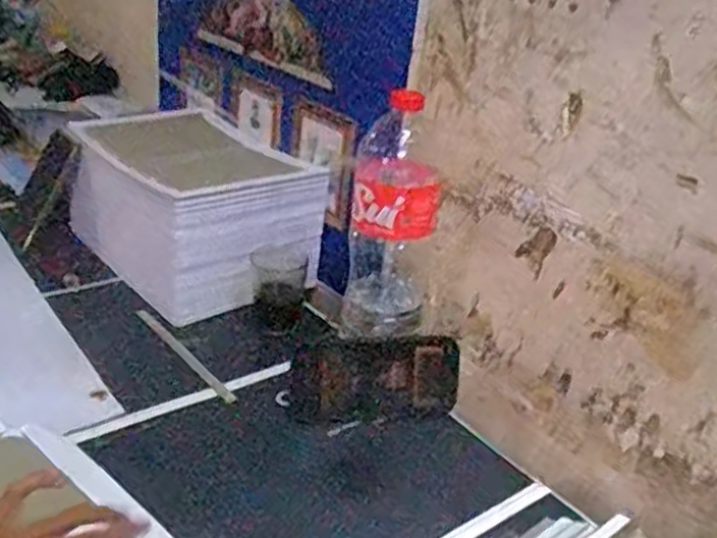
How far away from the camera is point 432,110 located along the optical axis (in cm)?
79.0

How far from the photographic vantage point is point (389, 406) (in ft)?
2.488

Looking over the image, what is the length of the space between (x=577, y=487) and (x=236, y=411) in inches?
14.01

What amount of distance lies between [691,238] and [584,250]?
101mm

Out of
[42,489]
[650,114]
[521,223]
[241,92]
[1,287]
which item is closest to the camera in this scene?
[42,489]

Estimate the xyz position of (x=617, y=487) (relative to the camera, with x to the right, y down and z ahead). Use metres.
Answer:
(0.250, 0.211, 0.722)

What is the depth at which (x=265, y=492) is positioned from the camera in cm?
72.1

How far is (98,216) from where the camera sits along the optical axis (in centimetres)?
100.4

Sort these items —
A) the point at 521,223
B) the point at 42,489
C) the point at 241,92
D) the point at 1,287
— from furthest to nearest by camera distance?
the point at 241,92 > the point at 1,287 > the point at 521,223 > the point at 42,489

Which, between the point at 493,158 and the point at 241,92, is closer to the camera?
the point at 493,158

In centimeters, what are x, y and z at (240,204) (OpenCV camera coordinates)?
(-13.9, -7.7, 88.7)

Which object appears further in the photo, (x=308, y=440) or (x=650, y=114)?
(x=308, y=440)

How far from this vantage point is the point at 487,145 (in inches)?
29.45

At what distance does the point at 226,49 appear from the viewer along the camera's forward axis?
108.3 centimetres

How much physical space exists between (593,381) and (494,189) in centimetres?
21.2

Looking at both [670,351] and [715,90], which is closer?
[715,90]

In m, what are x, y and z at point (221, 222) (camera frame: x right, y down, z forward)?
(-0.161, -0.055, 0.880)

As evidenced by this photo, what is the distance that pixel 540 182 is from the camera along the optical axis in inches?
28.10

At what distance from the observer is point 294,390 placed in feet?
2.490

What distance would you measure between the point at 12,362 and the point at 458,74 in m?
0.557

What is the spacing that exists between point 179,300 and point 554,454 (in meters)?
0.459

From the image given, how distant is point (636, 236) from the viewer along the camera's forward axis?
65.0 cm

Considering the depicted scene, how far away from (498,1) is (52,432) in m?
0.584
